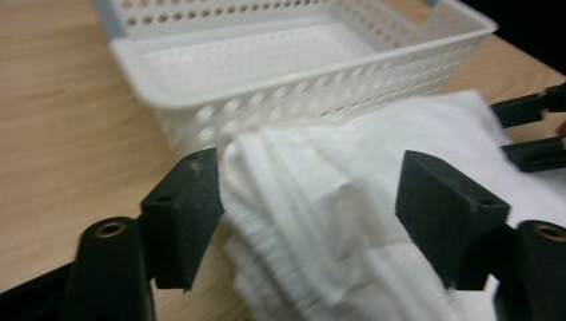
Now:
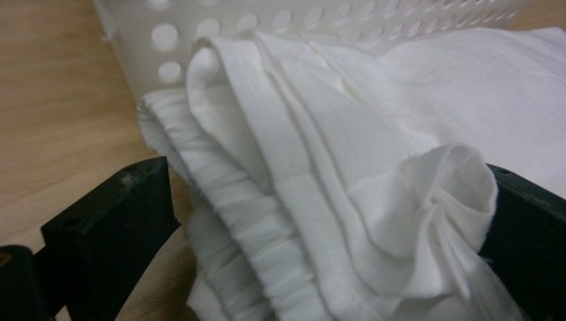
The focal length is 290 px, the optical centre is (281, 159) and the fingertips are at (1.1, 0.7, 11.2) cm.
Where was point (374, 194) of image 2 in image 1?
[330, 217]
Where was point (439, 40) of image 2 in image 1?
[382, 112]
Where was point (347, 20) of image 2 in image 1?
[318, 104]
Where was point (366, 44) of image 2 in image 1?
[333, 118]
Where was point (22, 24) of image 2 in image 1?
[97, 114]
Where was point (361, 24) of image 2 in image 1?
[328, 105]
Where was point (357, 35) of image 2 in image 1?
[327, 109]
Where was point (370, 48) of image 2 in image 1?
[335, 120]
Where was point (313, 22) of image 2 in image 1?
[296, 109]
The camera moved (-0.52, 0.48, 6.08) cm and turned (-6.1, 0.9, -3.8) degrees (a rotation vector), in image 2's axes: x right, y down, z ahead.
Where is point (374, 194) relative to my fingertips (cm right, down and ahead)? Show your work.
Match in image 1: (330, 217)
Lens distortion: small
Corrected for the turn = (330, 217) rotated by (6.1, -0.9, 3.8) degrees = (322, 188)
Parallax in x = 322 - 374 = -52 px
Pixels from centre = 322 - 281 = 41 px
Depth = (focal length · move right - pixels from centre · move ahead) / parallax = (290 · (-0.52) - 41 · 6.08) / (-52) = (-150.8 - 249.28) / (-52) = -400.08 / (-52) = 7.7 cm
Right of the camera = (x - centre x) · depth / focal length = (374 - 281) · 7.7 / 290 = 2.5 cm
Down from the camera = (y - centre y) · depth / focal length = (194 - 159) · 7.7 / 290 = 0.9 cm
From the fingertips = (right, down, depth) - fingertips = (2.5, 0.9, 7.7) - (1.1, 0.7, 11.2) = (1.4, 0.2, -3.5) cm
Would the fingertips close on that exact spot? maybe
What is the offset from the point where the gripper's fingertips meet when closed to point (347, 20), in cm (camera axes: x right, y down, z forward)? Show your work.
Match in image 1: (318, 104)
Lens distortion: small
Corrected for the turn = (318, 104) rotated by (6.1, -0.9, 3.8) degrees = (319, 74)
Parallax in y = 74 - 20 = 54 px
Pixels from centre = 74 - 159 = -85 px
Depth = (focal length · move down - pixels from centre · move ahead) / parallax = (290 · 0.48 - (-85) · 6.08) / 54 = (139.2 - (-516.8)) / 54 = 656 / 54 = 12.1 cm
Right of the camera = (x - centre x) · depth / focal length = (347 - 281) · 12.1 / 290 = 2.8 cm
Down from the camera = (y - centre y) · depth / focal length = (20 - 159) · 12.1 / 290 = -5.8 cm
From the fingertips = (right, down, depth) - fingertips = (2.8, -5.8, 12.1) - (1.1, 0.7, 11.2) = (1.7, -6.5, 0.9) cm
Would the fingertips close on that exact spot? no
